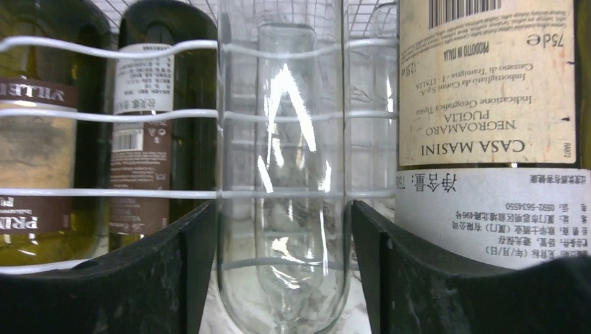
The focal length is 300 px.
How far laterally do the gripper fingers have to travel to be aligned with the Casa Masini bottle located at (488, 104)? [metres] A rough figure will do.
right 0.07 m
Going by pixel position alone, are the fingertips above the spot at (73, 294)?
yes
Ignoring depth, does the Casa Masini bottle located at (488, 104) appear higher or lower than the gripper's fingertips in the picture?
higher
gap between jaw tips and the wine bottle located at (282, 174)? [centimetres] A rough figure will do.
around 2 cm
